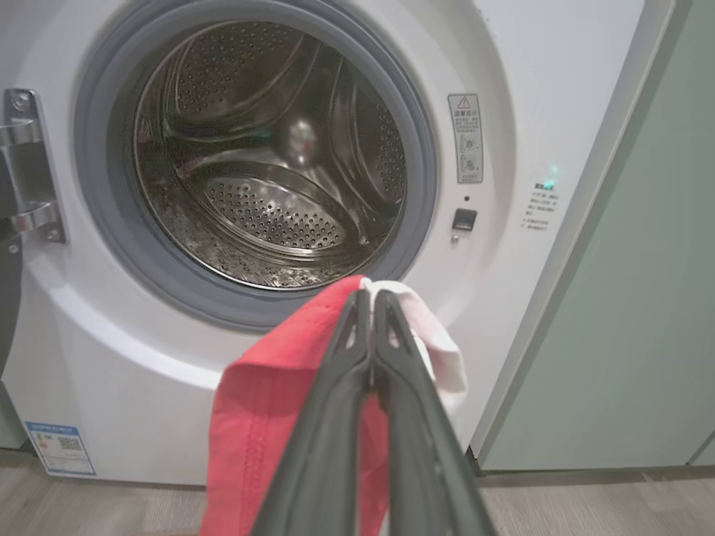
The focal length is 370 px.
Find the distance between point (610, 209) and the camera. In mm, please. Roughly is fine. Return JSON.
Answer:
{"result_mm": 354}
Find the distance between point (113, 360) and the camera. In mm, please. Roughly is fine. Return JSON.
Answer:
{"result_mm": 435}
Find the distance between point (443, 452) and the camera. In mm, please. Roughly is fine. Return JSON.
Answer:
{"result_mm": 62}
Find the distance between point (422, 179) and the camera. In mm, please. Roughly is fine. Return JSON.
Answer:
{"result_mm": 349}
Find the distance between point (607, 500) and the camera. In mm, please. Roughly is fine. Return JSON.
Answer:
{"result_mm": 635}
Find the distance between point (111, 200) and the camera. In mm, please. Roughly is fine. Return JSON.
Answer:
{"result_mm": 360}
What's the distance from my viewpoint to point (576, 376) (mm)? Roughly is fine. Return JSON.
Answer:
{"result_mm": 474}
How long would a straight line from point (576, 376) to point (422, 179) be (mm)? Roughly is fine. Return JSON.
Answer:
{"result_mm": 349}
